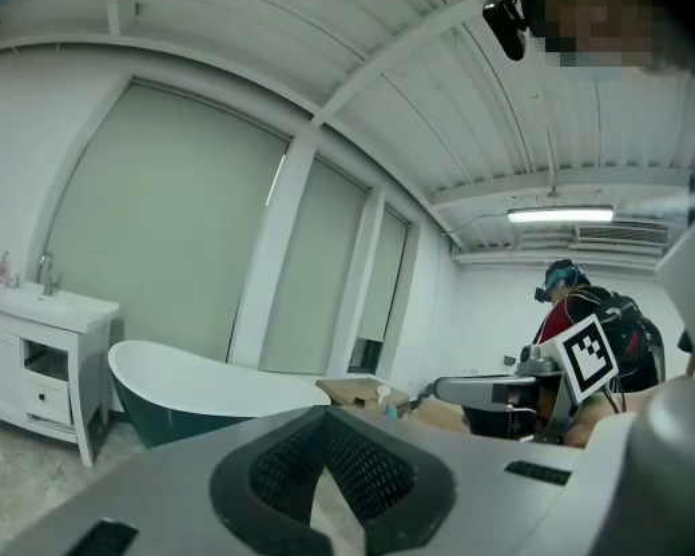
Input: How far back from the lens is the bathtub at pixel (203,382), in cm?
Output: 95.8 centimetres
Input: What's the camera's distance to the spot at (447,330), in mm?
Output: 3321 millimetres
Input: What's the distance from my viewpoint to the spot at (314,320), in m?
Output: 1.863 metres
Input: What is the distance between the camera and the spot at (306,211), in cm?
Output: 182.5 centimetres
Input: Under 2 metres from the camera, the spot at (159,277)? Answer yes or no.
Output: yes
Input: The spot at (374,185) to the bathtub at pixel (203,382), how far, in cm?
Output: 245.8 centimetres
